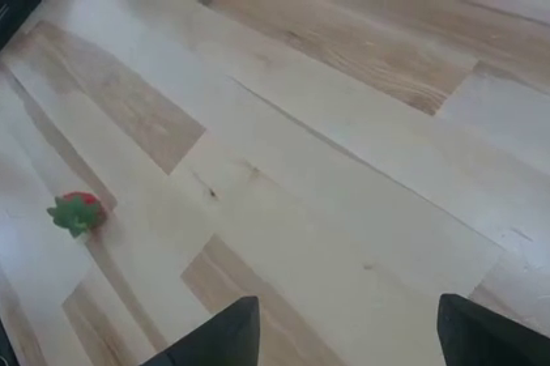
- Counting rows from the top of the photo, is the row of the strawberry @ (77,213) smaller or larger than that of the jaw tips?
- The row number is smaller for the strawberry @ (77,213).
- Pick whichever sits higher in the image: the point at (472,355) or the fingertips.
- The fingertips are higher in the image.
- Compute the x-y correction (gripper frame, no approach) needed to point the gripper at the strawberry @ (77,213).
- You'd move 0.188 m left and 0.041 m down.
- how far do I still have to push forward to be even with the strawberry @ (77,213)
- Approx. 0.213 m.
